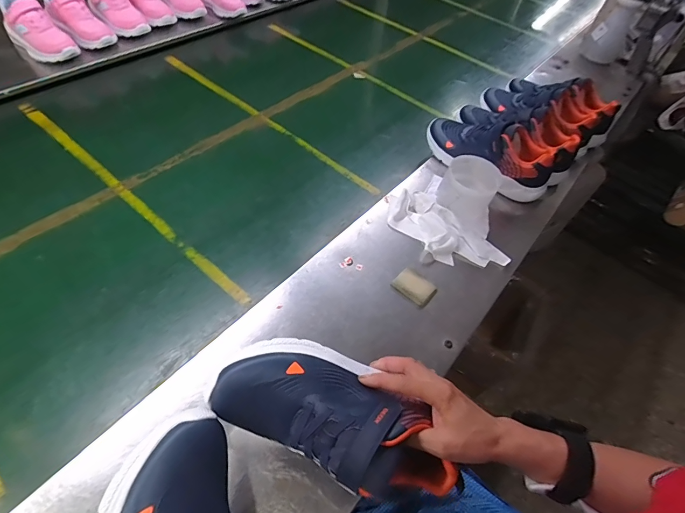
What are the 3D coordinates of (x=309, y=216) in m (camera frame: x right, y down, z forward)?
(-0.062, -0.076, 0.710)

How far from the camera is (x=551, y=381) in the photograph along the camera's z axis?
1.201 m

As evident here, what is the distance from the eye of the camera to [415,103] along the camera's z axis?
0.995 metres

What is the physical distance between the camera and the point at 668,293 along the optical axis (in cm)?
148.8

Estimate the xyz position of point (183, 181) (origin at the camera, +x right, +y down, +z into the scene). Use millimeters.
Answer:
(-309, -146, 729)

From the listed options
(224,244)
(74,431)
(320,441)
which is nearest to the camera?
(320,441)

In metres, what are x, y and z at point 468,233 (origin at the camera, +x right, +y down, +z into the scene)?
(0.222, -0.040, 0.661)

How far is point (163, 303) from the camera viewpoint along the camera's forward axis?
1.832ft

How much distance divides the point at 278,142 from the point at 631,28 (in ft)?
3.769

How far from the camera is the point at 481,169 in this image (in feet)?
2.248

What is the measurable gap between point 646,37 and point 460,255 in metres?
1.058

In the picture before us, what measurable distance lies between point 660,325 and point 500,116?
4.192 feet

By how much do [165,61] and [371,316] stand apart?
2.801 ft

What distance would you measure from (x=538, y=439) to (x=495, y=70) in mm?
1125

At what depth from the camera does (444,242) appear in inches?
25.77

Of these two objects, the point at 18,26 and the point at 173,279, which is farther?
the point at 18,26

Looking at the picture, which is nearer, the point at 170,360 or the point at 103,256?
the point at 170,360

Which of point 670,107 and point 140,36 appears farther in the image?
point 670,107

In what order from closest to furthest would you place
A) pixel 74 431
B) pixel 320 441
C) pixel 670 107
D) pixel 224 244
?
pixel 320 441 → pixel 74 431 → pixel 224 244 → pixel 670 107

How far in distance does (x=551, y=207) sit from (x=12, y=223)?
0.983m

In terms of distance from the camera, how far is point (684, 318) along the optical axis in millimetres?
1444

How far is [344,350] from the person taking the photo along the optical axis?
528 millimetres

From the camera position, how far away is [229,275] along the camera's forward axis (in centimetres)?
60.8
